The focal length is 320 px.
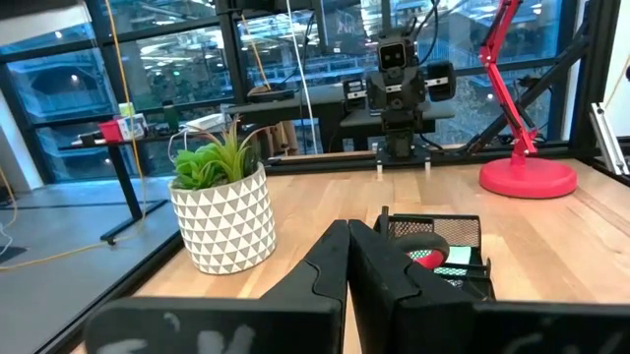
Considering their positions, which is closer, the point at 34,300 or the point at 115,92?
the point at 34,300

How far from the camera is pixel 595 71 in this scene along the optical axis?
0.595 metres

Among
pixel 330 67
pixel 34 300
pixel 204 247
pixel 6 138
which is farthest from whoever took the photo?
pixel 6 138

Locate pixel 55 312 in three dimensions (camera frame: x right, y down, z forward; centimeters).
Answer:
(-143.7, 72.3, 172.7)

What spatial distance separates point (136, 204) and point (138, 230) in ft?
1.140

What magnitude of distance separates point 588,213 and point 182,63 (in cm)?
371.0

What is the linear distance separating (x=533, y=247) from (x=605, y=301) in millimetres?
99

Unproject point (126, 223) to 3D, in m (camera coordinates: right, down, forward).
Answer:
(-1.629, 0.369, 2.691)

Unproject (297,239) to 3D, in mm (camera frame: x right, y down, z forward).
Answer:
(-32, 92, 497)

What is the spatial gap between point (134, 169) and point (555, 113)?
4160mm

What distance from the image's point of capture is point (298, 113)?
3.589 ft

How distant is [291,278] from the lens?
65mm

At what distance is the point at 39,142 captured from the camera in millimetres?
3819

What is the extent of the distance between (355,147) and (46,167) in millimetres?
4497

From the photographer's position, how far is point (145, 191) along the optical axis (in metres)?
3.399

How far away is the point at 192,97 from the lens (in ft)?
11.449

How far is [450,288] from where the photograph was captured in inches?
2.45

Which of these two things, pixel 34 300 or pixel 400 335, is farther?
pixel 34 300

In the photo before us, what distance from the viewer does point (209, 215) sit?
0.395 m

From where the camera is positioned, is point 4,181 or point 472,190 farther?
point 4,181

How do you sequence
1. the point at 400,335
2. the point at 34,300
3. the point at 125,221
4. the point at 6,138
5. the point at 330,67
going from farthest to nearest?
the point at 6,138 > the point at 330,67 > the point at 125,221 > the point at 34,300 > the point at 400,335

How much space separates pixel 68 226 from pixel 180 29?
86.58 inches

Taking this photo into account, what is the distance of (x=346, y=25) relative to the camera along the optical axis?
2.964 metres
